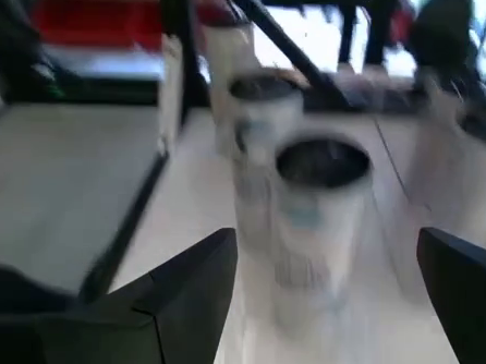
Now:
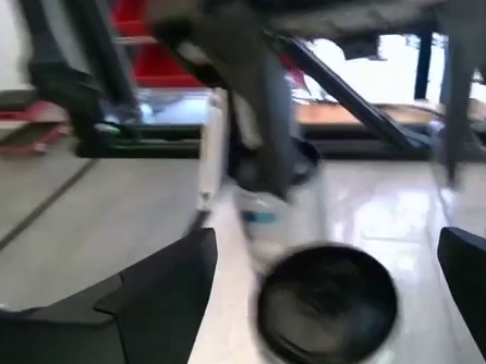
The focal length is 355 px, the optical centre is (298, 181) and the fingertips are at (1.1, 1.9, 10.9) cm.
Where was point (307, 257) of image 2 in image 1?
[312, 144]
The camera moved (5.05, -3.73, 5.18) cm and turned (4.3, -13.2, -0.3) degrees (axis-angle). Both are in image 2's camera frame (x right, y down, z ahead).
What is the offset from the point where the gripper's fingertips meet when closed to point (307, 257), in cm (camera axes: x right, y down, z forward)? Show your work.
Same point in image 1: (312, 144)
Lens distortion: small
With the camera's turn undone = (312, 144) rotated by (-4.3, 13.2, 0.3) degrees = (396, 170)
Disparity in x = 396 - 307 = 89 px
Pixels from centre = 396 - 298 = 98 px
Depth = (focal length · move right - pixels from centre · move ahead) / disparity = (355 · 5.05 - 98 · 5.18) / 89 = (1792.75 - 507.64) / 89 = 1285.11 / 89 = 14.4 cm
Right of the camera = (x - centre x) · depth / focal length = (307 - 298) · 14.4 / 355 = 0.4 cm
Down from the camera = (y - centre y) · depth / focal length = (257 - 181) · 14.4 / 355 = 3.1 cm
Offset = (right, down, depth) - fingertips = (0.4, 3.1, 14.4) - (1.1, 1.9, 10.9) = (-0.7, 1.2, 3.5) cm
Would closing now pinch that exact spot? no
